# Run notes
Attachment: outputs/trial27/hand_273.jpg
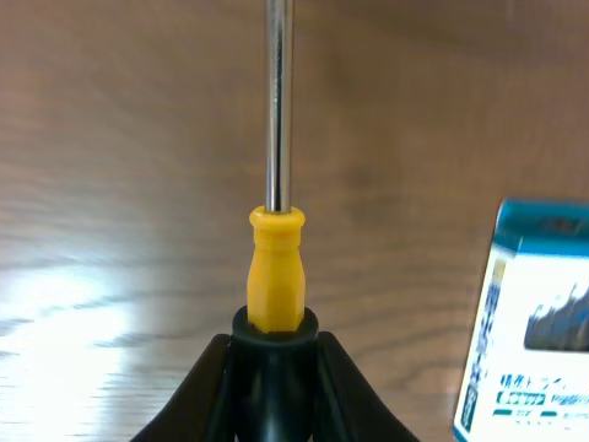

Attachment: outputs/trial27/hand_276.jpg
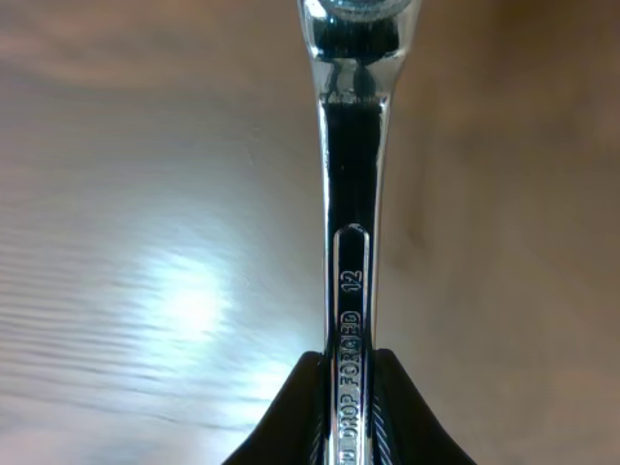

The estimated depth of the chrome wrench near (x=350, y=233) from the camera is 3 in.
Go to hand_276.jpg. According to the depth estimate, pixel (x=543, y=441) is 8 in from the camera.
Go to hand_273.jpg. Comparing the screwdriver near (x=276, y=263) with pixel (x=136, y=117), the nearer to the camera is the screwdriver near (x=276, y=263).
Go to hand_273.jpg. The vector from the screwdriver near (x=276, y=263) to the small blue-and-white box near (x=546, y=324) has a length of 8 in.
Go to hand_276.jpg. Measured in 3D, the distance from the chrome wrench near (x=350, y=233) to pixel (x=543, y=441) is 8 in.
